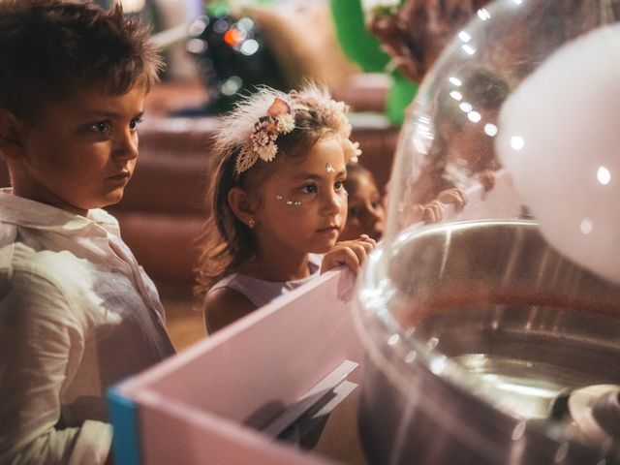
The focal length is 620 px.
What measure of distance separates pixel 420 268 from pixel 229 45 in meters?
2.15

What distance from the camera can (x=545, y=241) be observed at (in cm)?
57

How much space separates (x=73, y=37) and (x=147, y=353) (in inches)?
13.5

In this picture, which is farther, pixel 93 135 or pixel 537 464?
pixel 93 135

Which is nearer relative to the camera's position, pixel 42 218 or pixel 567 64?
pixel 567 64

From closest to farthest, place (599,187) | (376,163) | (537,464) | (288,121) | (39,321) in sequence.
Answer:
(537,464) < (599,187) < (39,321) < (288,121) < (376,163)

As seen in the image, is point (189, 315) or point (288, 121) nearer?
point (288, 121)

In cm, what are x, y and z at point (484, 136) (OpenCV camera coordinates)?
(17, -10, 61)

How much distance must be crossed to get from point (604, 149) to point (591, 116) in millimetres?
27

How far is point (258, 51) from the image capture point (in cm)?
252

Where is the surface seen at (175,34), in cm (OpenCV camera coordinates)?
(-80, -118, 367)

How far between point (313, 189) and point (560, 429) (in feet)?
1.67

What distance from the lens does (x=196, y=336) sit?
181 centimetres

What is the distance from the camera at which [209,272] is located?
3.19ft

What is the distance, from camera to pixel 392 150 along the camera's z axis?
1.73 metres

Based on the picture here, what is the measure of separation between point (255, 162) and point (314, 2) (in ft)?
7.97

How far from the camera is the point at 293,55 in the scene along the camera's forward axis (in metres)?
2.54

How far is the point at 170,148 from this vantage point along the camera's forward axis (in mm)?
1953

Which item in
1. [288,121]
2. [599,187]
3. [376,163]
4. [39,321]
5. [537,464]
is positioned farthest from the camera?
[376,163]

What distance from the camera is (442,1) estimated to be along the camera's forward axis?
1570 millimetres

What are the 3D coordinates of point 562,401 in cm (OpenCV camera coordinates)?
(19, 13, 47)

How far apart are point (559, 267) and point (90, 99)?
50 centimetres

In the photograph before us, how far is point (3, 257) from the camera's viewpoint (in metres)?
0.59
